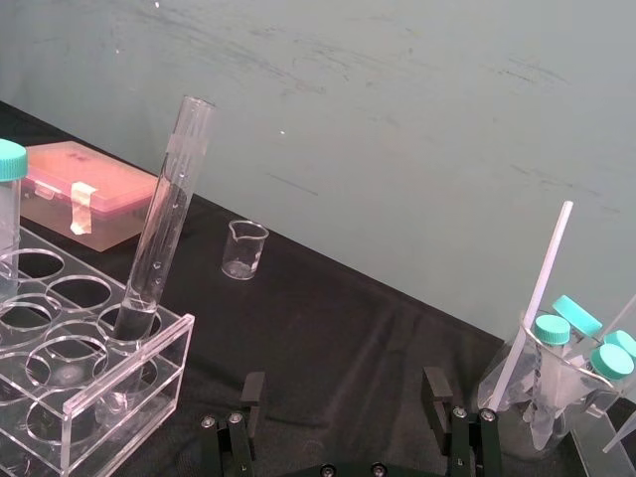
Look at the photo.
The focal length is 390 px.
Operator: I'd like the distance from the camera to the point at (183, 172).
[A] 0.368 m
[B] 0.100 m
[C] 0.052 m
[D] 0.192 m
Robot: D
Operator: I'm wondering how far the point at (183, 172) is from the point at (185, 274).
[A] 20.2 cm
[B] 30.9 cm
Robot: A
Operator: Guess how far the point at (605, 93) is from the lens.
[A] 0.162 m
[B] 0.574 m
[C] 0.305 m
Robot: B
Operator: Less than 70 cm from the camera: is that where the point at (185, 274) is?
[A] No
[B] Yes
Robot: B
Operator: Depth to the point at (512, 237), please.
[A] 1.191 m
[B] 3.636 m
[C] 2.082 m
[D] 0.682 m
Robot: D
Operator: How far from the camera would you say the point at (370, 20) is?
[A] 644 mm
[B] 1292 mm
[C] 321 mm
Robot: A
